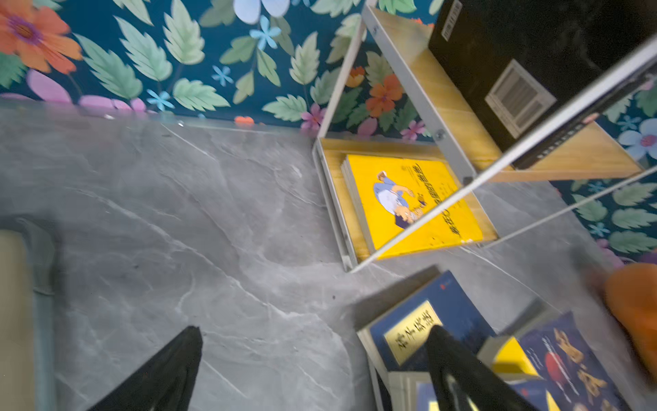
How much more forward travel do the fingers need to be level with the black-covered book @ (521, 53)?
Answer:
4 inches
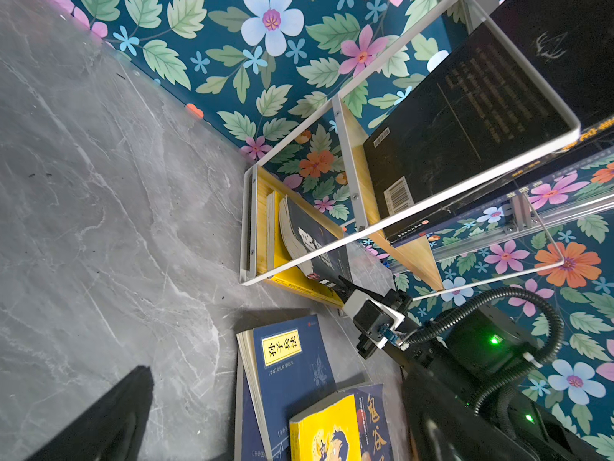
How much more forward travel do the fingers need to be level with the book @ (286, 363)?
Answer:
7 inches
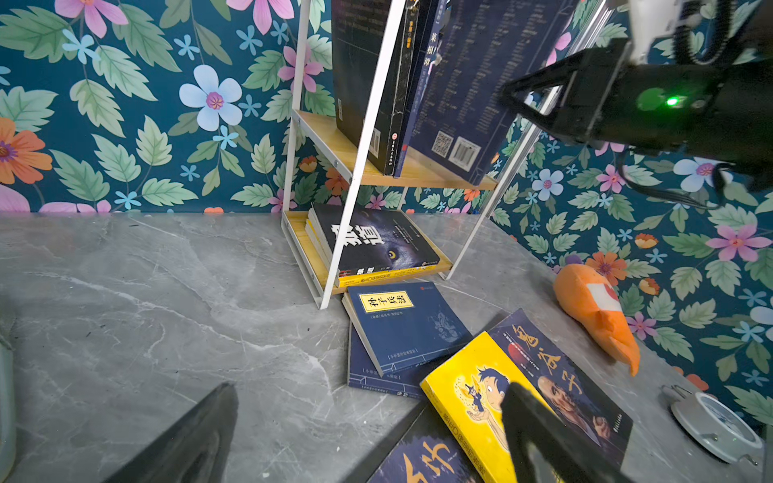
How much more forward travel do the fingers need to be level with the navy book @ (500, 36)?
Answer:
11 inches
